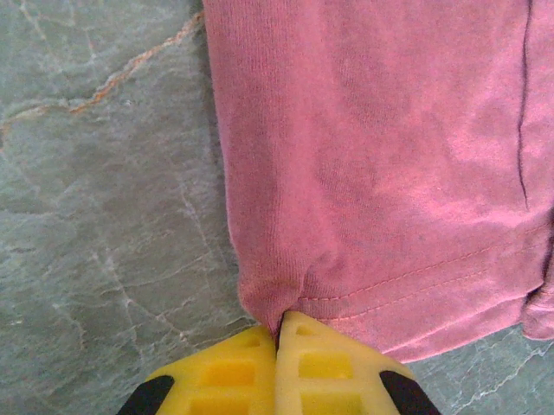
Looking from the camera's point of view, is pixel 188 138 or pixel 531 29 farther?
pixel 531 29

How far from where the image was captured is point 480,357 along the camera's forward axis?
0.446 ft

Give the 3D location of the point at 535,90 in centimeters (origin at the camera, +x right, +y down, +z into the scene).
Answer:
(8.2, -3.7, 10.5)

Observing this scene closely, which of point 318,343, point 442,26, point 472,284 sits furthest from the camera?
point 472,284

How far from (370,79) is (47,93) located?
0.235ft

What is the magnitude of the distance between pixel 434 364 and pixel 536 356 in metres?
0.06

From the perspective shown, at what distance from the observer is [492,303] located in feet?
0.38

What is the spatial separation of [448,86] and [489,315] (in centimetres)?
8.2

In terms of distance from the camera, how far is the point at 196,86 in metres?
0.07

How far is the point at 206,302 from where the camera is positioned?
0.09 metres

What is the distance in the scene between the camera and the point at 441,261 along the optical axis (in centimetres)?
10.8

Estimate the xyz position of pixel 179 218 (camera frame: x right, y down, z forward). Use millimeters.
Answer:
(-22, 2, 81)

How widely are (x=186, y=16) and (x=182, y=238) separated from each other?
0.161 feet

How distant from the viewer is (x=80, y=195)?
0.238 ft

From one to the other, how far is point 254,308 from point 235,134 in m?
0.04

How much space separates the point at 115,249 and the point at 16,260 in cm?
1.9

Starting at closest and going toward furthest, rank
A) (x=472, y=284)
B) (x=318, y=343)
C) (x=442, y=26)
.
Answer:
(x=318, y=343) → (x=442, y=26) → (x=472, y=284)

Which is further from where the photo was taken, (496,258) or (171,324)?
(496,258)

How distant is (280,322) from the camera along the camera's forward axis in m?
0.08

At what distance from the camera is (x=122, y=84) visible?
0.07 meters

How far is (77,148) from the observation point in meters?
0.07

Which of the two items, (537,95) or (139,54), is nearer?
(139,54)

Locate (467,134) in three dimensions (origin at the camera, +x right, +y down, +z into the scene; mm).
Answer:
(58, -22, 100)
